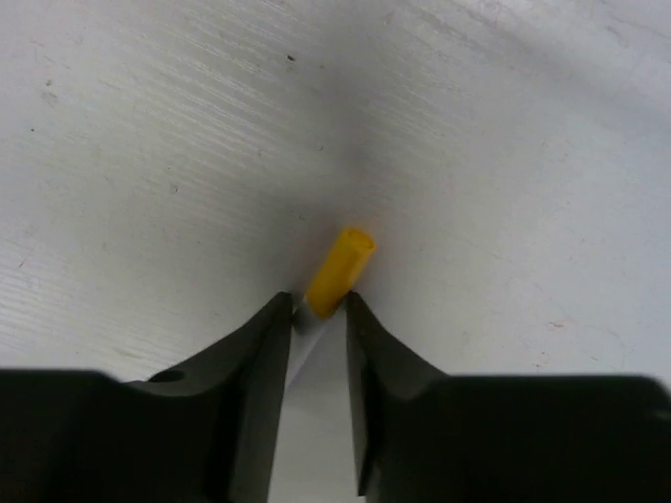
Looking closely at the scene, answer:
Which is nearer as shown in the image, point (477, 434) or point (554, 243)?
point (477, 434)

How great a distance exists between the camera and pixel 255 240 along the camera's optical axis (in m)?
0.14

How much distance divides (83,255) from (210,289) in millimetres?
46

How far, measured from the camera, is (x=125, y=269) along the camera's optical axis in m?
0.15

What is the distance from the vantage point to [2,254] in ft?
0.48

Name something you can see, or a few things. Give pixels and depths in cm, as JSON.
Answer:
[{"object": "pen", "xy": [338, 274], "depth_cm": 13.4}]

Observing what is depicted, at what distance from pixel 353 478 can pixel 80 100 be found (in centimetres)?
20.3

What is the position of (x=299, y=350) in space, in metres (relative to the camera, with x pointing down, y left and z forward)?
(0.036, 0.014, 0.160)

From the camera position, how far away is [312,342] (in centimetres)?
15.7

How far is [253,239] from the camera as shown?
5.43 inches

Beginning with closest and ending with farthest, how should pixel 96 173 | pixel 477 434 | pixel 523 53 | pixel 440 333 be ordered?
1. pixel 477 434
2. pixel 523 53
3. pixel 96 173
4. pixel 440 333

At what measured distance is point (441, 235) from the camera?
134 millimetres

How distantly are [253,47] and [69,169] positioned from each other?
71 mm

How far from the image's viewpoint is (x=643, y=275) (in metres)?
0.14

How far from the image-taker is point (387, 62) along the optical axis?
107 mm

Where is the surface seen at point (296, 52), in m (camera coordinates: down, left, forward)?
(-0.054, 0.010, 0.107)

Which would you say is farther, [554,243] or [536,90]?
[554,243]

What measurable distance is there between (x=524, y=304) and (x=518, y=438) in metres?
0.13
